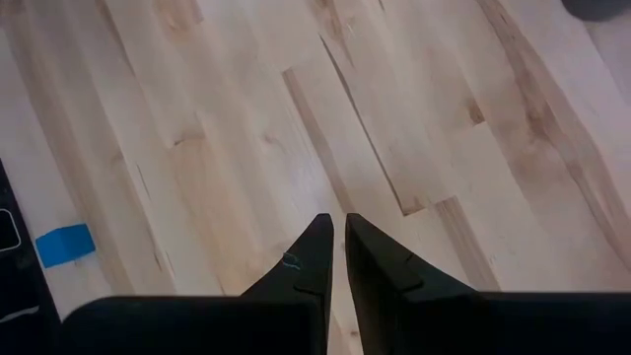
Q: From this vantage point, how far off is the point at <560, 157>?
A: 236 mm.
Q: Is the point at <502, 232> more remote from the camera than the point at <64, 277>?
A: No.
Q: Which is the far one, the point at <482, 122> or the point at <552, 317>?
A: The point at <482, 122>.
Q: Distance of the point at <447, 241> relative to the point at <552, 317>?
A: 235 mm.
Q: Tell me how far into the scene the point at <586, 73> sits, measured from the camera.
A: 232 mm.
Q: depth from camera for the point at <447, 241>
A: 253 mm.
Q: What is the distance between the point at <586, 73> and the point at <482, 122>, measured point to point?
A: 78 mm.
